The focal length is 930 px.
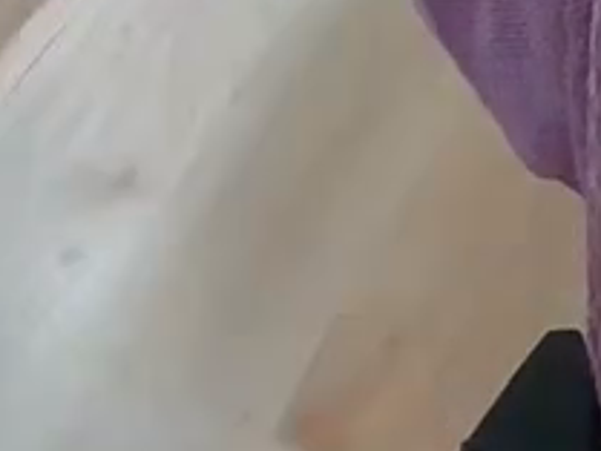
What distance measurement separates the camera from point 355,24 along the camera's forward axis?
0.761 ft

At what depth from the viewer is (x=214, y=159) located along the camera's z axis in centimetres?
21.6

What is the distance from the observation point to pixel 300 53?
8.93 inches

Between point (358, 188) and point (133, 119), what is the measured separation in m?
0.050

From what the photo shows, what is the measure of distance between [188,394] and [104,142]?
0.185 ft

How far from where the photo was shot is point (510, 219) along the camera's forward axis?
225mm

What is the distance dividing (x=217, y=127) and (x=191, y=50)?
0.063 ft

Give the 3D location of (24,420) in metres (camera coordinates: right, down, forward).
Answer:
(-0.050, 0.037, 0.194)

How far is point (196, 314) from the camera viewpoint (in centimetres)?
20.5

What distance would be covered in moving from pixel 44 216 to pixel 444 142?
0.294 feet

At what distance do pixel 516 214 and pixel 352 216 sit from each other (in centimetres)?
4.1

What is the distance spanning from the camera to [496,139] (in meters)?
0.230

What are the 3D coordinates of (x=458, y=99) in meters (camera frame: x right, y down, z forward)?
(0.040, -0.032, 0.232)

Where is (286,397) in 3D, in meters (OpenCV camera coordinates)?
(-0.002, 0.036, 0.203)

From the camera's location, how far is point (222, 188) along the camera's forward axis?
214 mm

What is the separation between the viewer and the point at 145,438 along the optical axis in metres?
0.197

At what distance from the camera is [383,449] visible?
0.204 meters

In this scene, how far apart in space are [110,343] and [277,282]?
3.5cm
